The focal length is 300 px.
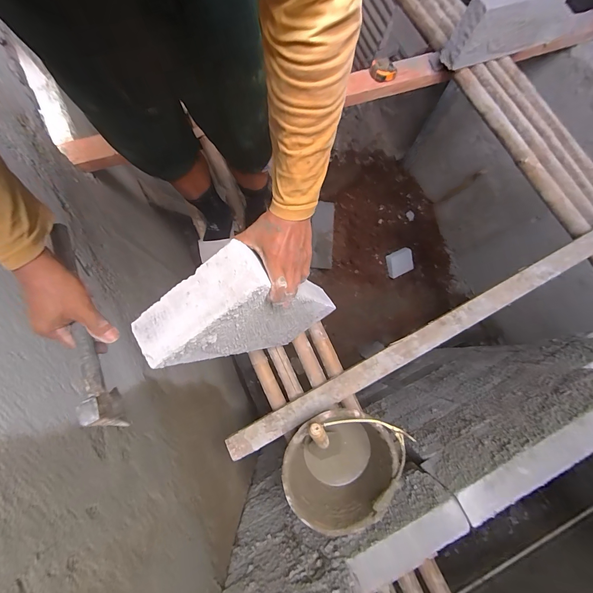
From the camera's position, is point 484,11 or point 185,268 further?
point 185,268

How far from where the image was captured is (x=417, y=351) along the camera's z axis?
899 millimetres

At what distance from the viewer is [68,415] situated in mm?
526

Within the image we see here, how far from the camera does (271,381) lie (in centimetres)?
95.2

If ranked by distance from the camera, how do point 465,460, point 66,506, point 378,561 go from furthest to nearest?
point 465,460 → point 378,561 → point 66,506

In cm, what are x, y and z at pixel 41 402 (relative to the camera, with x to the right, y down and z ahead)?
(-40.7, 17.0, 48.5)

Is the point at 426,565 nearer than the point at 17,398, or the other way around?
the point at 17,398

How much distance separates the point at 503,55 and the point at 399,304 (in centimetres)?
170.5

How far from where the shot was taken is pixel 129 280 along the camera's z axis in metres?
1.07

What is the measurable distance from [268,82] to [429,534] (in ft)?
2.94

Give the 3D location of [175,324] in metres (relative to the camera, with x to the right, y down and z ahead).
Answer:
(-0.162, 0.037, 0.407)

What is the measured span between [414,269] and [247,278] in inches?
99.63

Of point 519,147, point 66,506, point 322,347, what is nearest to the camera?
point 66,506

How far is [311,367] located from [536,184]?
3.514ft

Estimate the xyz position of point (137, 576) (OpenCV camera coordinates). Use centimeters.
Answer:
(-27.0, 47.8, 51.8)

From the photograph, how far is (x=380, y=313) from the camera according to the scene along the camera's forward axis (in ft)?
8.38

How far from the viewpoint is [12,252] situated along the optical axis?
32.9 cm

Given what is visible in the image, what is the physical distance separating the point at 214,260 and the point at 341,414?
0.53 m

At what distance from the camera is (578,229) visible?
1.05m

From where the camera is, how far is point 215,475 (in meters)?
1.02

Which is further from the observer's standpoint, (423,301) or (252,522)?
(423,301)

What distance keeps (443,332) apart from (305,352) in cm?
41.8

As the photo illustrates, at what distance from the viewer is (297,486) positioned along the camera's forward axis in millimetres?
771
